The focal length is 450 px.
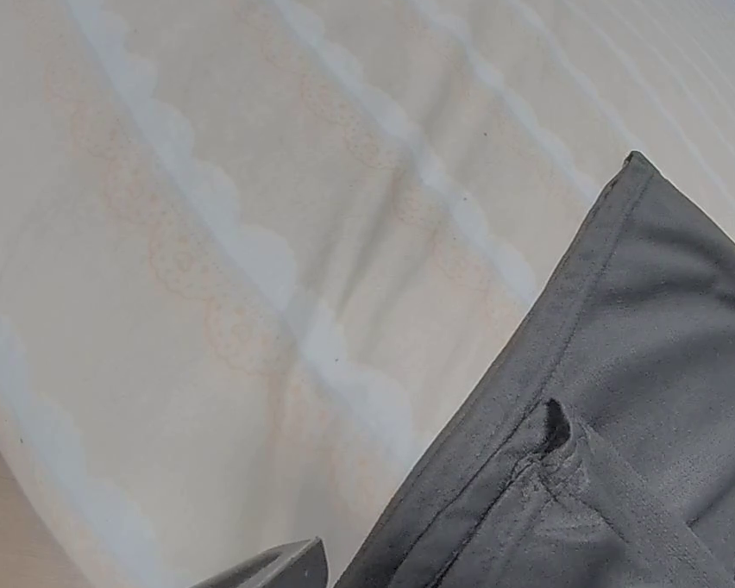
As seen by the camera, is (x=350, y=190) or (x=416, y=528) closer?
(x=416, y=528)

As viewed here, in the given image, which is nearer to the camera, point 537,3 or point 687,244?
point 687,244

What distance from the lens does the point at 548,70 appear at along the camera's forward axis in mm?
236

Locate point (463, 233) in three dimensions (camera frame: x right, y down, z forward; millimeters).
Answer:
(35, -23, 168)

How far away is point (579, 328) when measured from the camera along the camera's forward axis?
6.23 inches

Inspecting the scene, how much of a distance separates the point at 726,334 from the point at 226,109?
25.6 centimetres

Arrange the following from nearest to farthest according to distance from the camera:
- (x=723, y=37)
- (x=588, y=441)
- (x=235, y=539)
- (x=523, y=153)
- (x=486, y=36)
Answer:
(x=235, y=539), (x=588, y=441), (x=523, y=153), (x=486, y=36), (x=723, y=37)

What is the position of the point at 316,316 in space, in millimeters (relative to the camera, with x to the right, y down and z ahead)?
(-15, 7, 139)

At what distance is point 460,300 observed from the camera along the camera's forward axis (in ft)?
0.508

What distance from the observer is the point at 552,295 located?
0.540 feet

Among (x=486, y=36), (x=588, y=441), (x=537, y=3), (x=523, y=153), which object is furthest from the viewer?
(x=537, y=3)

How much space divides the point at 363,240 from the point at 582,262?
0.093 metres

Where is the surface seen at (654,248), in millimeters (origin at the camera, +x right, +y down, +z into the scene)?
(139, -26, 190)

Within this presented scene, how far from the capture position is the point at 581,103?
0.233 metres

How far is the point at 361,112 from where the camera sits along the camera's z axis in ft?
0.583

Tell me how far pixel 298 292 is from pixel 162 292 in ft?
0.129

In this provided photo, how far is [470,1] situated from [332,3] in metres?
0.091

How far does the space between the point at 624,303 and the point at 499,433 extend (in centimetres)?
8.7

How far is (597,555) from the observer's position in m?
0.120

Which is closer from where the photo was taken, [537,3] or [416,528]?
[416,528]

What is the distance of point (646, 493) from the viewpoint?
129 mm

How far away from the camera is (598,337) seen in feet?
0.519

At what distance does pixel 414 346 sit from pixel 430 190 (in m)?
0.063
